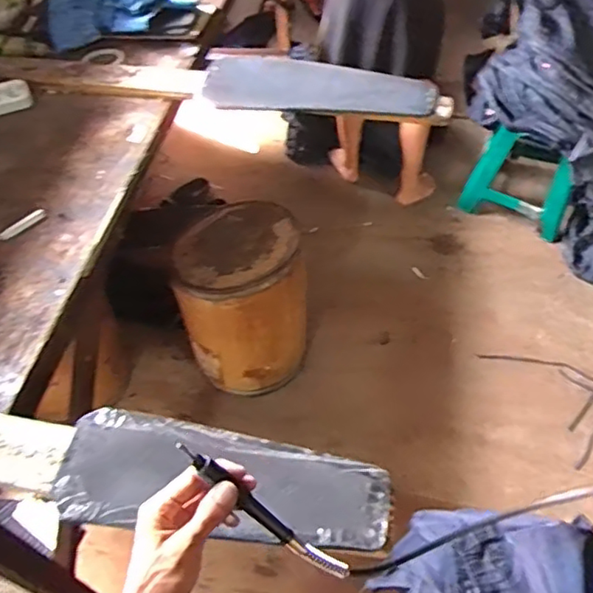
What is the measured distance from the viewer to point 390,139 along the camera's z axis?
7.805 ft

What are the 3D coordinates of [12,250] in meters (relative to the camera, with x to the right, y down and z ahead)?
(-0.564, -0.092, 1.172)

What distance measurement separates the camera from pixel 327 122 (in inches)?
110.25

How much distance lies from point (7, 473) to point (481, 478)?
1.432 metres

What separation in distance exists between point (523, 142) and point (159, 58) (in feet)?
4.622

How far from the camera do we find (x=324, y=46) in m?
2.125

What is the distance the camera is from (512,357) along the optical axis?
2076mm

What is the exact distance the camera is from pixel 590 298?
7.282ft

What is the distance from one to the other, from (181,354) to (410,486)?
880mm

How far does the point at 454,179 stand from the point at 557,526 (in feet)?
5.452

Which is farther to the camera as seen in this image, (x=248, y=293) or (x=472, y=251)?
(x=472, y=251)

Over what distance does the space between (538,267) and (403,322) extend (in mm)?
611

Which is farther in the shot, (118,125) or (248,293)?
(248,293)

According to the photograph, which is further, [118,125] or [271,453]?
[118,125]

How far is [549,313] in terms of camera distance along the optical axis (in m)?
2.202

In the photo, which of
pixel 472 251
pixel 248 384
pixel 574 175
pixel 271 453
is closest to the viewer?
pixel 271 453

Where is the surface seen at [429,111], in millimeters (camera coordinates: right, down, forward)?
(302, -421, 1339)

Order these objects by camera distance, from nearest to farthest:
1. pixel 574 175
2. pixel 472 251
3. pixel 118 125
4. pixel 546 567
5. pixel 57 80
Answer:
pixel 546 567 → pixel 118 125 → pixel 57 80 → pixel 574 175 → pixel 472 251

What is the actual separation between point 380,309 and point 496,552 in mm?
1175

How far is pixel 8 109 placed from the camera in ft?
4.755

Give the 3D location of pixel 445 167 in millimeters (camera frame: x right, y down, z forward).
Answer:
(631, -544, 2490)

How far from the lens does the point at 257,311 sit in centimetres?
159.5

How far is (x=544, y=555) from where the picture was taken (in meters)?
1.121
